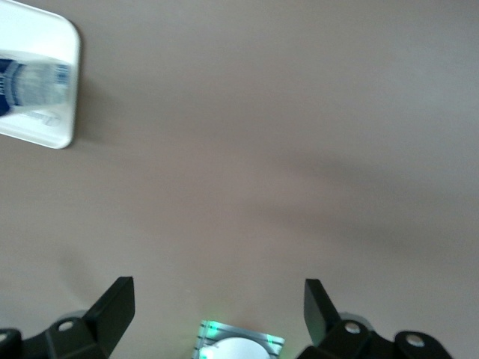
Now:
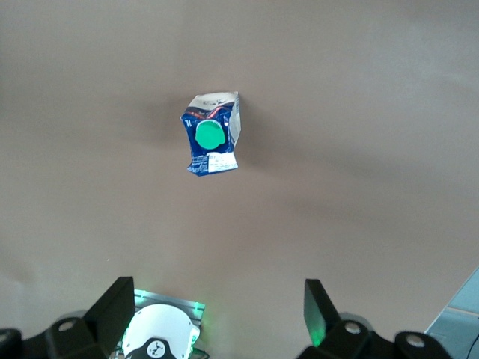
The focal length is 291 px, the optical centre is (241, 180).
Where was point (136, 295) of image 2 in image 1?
[210, 326]
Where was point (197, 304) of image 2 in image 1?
[275, 339]
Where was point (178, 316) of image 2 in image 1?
[256, 351]
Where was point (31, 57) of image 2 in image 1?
[132, 89]
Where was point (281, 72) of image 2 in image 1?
[387, 98]
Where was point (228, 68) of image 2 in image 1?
[331, 95]
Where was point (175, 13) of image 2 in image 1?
[281, 42]
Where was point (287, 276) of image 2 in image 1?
[375, 310]
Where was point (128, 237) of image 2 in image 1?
[210, 268]
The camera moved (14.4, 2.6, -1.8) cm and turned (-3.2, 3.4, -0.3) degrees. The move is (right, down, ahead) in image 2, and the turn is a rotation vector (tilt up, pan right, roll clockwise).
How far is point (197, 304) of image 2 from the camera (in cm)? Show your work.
In image 1: (275, 339)
Lens distortion: small
Corrected for the turn = (275, 339) rotated by (3.2, -3.4, 0.3) degrees = (256, 318)
Disparity in x = 256 - 197 = 59 px
Pixels from centre = 256 - 241 = 15 px
Depth = (focal length * move right - pixels from centre * move ahead) / disparity = (291 * 14.4 - 15 * (-1.8)) / 59 = (4190.4 - (-27)) / 59 = 4217.4 / 59 = 71.5 cm
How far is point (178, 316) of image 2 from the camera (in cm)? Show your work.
In image 1: (256, 351)
Lens distortion: small
Corrected for the turn = (256, 351) rotated by (3.2, -3.4, 0.3) degrees = (238, 330)
Disparity in x = 238 - 178 = 60 px
Pixels from centre = 238 - 241 = -3 px
Depth = (focal length * move right - pixels from centre * move ahead) / disparity = (291 * 14.4 - (-3) * (-1.8)) / 60 = (4190.4 - 5.4) / 60 = 4185 / 60 = 69.8 cm
